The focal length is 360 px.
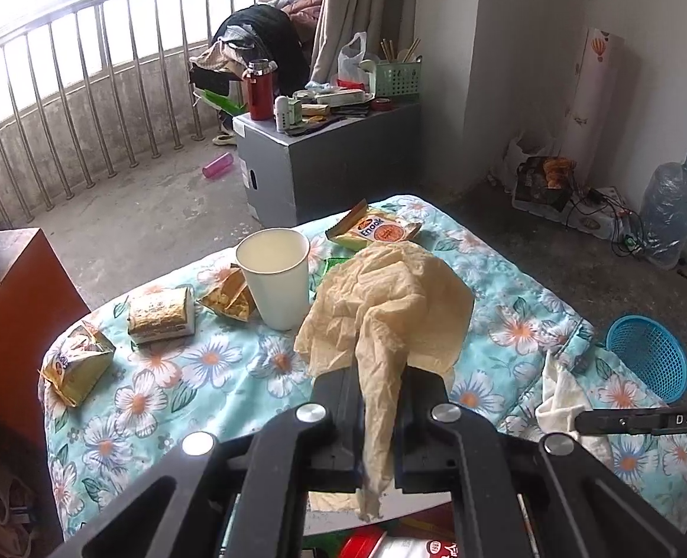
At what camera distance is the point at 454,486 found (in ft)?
0.21

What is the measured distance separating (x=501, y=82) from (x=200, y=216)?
4.382ft

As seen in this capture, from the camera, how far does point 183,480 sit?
5.6 centimetres

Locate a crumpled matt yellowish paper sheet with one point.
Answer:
[378,304]

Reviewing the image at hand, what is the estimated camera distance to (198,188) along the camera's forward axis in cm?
157.2

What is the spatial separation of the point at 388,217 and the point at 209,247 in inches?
37.45

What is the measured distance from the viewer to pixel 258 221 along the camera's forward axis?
53.31 inches

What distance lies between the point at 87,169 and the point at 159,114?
0.54m

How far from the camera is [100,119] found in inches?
61.13

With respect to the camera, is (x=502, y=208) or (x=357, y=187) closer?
(x=357, y=187)

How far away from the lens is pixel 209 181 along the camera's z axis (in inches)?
63.24

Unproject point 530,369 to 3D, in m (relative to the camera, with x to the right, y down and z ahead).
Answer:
(0.180, 0.092, 0.316)

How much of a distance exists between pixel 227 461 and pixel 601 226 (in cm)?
155.5

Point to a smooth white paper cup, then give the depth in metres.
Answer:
[273,278], 0.316 metres

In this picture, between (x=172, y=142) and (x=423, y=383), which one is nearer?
(x=423, y=383)

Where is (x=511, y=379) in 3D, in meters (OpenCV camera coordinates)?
(0.158, 0.099, 0.311)

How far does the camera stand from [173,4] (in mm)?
1399

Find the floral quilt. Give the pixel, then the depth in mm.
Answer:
[188, 376], 327 mm

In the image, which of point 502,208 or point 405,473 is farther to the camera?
point 502,208

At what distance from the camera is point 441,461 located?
66mm
